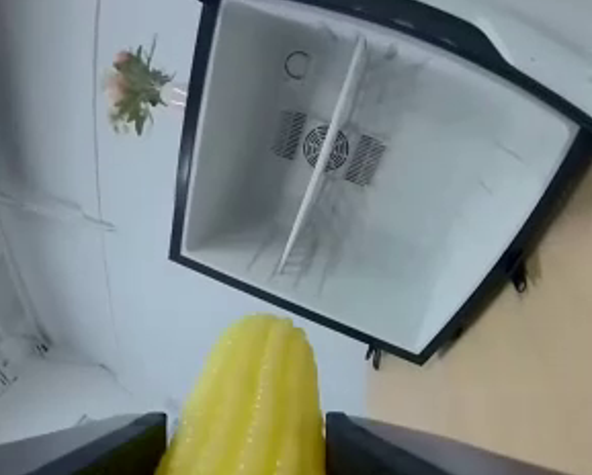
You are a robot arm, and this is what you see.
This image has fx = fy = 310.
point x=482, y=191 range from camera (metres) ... 0.46
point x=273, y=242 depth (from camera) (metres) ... 0.56
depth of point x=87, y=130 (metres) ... 1.25
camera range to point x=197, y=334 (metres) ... 1.74
